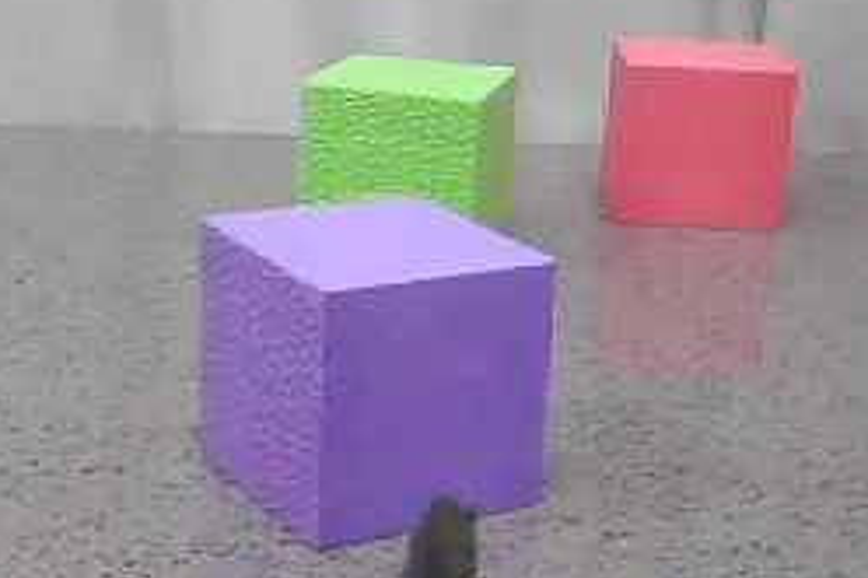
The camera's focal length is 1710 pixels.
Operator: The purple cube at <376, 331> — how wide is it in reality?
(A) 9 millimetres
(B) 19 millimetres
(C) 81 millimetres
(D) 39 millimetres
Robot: (C)
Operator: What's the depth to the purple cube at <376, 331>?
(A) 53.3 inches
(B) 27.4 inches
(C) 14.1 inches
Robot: (C)
